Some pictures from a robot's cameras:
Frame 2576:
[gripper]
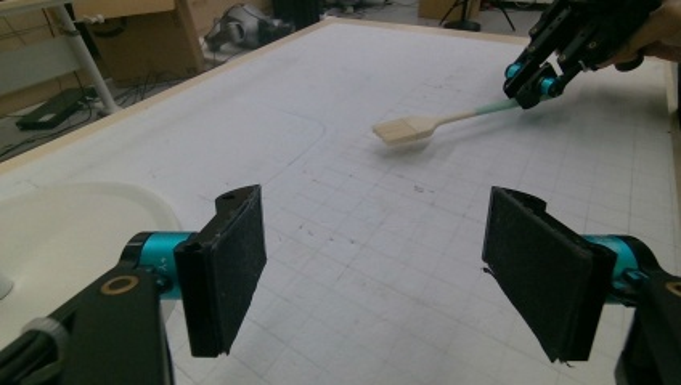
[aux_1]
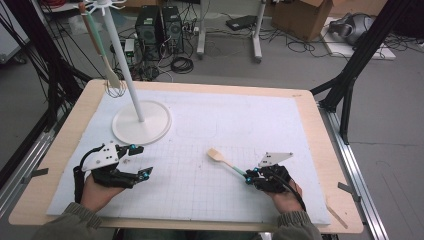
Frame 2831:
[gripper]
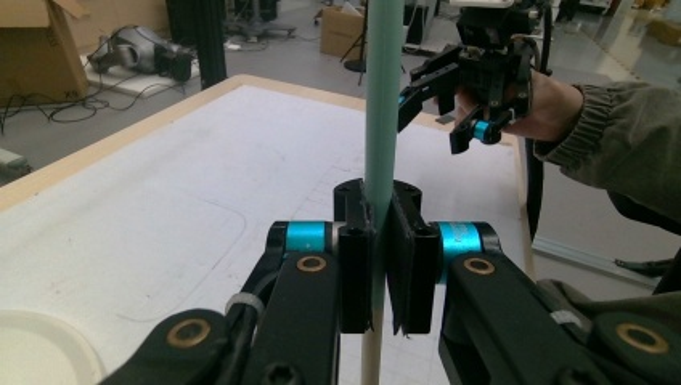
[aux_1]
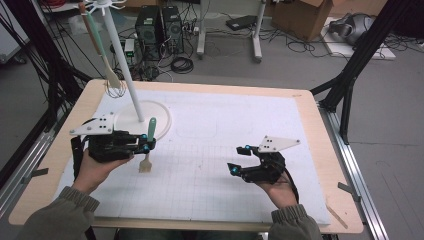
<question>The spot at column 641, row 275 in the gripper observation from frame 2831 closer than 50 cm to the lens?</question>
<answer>no</answer>
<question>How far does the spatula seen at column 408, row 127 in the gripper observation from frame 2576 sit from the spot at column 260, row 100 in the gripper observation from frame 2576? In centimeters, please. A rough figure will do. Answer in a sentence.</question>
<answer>Measured in 3D, the distance from the spot at column 260, row 100 in the gripper observation from frame 2576 to the spatula seen at column 408, row 127 in the gripper observation from frame 2576 is 19 cm.</answer>
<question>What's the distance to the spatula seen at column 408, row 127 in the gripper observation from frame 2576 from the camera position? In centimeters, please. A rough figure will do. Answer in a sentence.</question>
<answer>In camera coordinates, the spatula seen at column 408, row 127 in the gripper observation from frame 2576 has a depth of 32 cm.</answer>
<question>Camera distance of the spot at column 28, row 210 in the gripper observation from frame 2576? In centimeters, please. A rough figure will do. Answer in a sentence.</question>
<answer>The z-distance from the camera to the spot at column 28, row 210 in the gripper observation from frame 2576 is 26 cm.</answer>
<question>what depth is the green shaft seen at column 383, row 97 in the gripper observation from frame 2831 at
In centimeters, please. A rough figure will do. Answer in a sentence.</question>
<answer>The distance between the camera and the green shaft seen at column 383, row 97 in the gripper observation from frame 2831 comes out to 9 cm.</answer>
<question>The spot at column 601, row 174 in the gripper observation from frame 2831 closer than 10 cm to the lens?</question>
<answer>no</answer>
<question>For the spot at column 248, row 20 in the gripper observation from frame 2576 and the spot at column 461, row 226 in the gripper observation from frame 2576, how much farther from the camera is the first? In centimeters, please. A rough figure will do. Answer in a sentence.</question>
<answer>The spot at column 248, row 20 in the gripper observation from frame 2576 is farther from the camera than the spot at column 461, row 226 in the gripper observation from frame 2576 by 215 cm.</answer>
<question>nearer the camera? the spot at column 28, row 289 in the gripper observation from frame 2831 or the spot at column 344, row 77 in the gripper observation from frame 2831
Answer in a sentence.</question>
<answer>Checking the spot at column 28, row 289 in the gripper observation from frame 2831 against the spot at column 344, row 77 in the gripper observation from frame 2831, the one with less depth is the spot at column 28, row 289 in the gripper observation from frame 2831.</answer>
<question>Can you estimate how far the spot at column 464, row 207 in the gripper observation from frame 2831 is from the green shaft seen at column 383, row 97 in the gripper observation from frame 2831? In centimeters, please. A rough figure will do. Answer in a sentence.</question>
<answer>Measured point to point, the green shaft seen at column 383, row 97 in the gripper observation from frame 2831 and the spot at column 464, row 207 in the gripper observation from frame 2831 are 36 cm apart.</answer>
